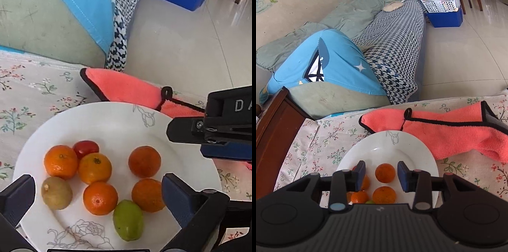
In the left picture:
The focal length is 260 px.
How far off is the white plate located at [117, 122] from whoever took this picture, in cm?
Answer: 29.8 centimeters.
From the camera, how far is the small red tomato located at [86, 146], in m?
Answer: 0.254 meters.
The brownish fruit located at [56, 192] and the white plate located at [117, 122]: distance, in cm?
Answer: 11.8 centimeters.
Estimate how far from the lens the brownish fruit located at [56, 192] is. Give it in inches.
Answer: 8.3 inches.
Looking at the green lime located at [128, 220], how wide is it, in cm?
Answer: 2.5 centimeters.
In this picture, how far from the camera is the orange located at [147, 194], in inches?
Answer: 8.6 inches.
